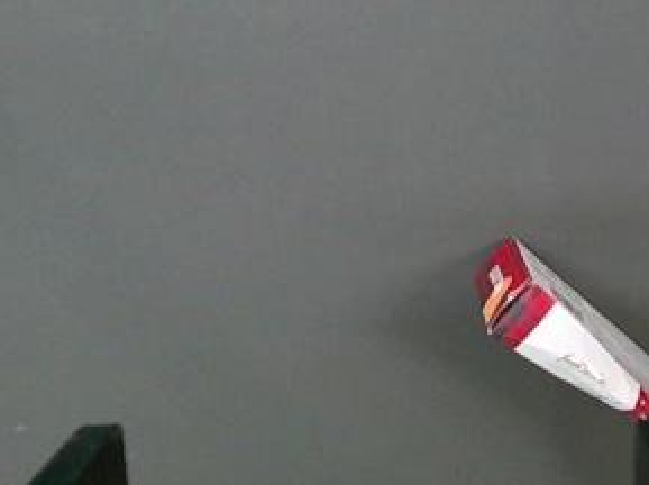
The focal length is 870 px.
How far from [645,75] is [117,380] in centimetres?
42.4

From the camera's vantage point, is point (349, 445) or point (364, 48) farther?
point (349, 445)

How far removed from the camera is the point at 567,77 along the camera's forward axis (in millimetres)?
551

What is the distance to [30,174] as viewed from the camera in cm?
61.9

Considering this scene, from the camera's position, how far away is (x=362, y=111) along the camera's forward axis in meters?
0.576

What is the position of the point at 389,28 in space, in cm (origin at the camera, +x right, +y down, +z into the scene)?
(4.3, -14.0, 55.8)

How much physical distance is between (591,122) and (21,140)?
38.4 cm

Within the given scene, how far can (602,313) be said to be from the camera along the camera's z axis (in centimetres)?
59.4

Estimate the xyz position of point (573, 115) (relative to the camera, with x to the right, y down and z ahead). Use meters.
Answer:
(0.165, -0.084, 0.558)

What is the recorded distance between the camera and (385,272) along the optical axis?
23.85 inches

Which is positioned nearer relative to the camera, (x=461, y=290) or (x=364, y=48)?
(x=364, y=48)

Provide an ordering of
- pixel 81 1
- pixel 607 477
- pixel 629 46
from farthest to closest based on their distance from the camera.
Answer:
pixel 607 477 → pixel 81 1 → pixel 629 46

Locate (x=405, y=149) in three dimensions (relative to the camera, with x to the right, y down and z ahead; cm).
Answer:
(5.5, -6.3, 57.9)

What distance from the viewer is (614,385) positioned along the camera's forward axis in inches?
19.32

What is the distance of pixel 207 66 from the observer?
581 millimetres

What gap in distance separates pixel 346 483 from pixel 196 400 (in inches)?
4.89

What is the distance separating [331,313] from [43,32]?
26.9 centimetres

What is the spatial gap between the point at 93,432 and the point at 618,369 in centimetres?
40.1

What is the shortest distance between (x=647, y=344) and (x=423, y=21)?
0.895ft

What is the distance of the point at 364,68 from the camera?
0.568 metres

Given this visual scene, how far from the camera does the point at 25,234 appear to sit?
63.3 cm

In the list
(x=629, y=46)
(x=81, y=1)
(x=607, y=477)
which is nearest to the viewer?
(x=629, y=46)

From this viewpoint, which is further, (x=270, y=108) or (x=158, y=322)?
(x=158, y=322)
